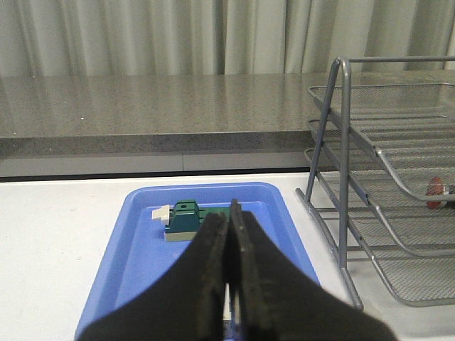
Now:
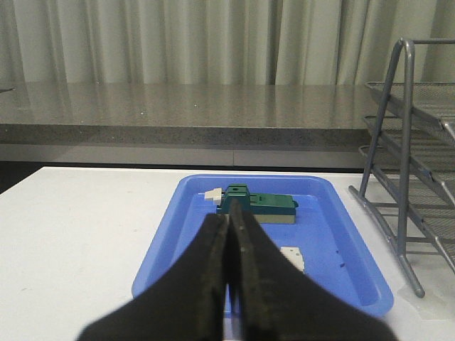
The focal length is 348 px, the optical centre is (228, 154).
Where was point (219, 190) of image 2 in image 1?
[167, 207]
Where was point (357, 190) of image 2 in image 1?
[304, 193]
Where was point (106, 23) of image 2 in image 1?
[37, 11]
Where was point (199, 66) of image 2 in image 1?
[144, 56]
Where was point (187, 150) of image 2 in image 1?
[133, 158]
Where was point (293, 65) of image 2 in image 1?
[242, 53]
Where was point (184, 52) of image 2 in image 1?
[127, 42]
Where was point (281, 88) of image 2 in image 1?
[231, 79]
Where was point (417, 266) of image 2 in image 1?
[357, 276]
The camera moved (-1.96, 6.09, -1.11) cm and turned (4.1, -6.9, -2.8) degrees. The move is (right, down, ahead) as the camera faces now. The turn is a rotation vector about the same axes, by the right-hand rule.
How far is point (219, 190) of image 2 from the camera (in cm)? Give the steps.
Match in image 1: (167, 207)
Lens distortion: small
With the camera's turn undone = (167, 207) rotated by (-4.1, 6.9, 2.8) degrees = (206, 230)
Parallax in y = 230 - 190 = 40 px
Pixels from centre = 230 - 154 = 76 px
Depth = (focal length * move down - pixels from centre * move ahead) / parallax = (348 * 6.09 - 76 * (-1.11)) / 40 = (2119.32 - (-84.36)) / 40 = 2203.68 / 40 = 55.1 cm
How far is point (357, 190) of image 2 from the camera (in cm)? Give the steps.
Match in image 1: (304, 193)
Lens distortion: small
With the camera's turn undone = (304, 193) rotated by (-4.1, 6.9, 2.8) degrees = (348, 225)
Parallax in y = 225 - 190 = 35 px
Pixels from centre = 225 - 154 = 71 px
Depth = (focal length * move down - pixels from centre * move ahead) / parallax = (348 * 6.09 - 71 * (-1.11)) / 35 = (2119.32 - (-78.81)) / 35 = 2198.13 / 35 = 62.8 cm
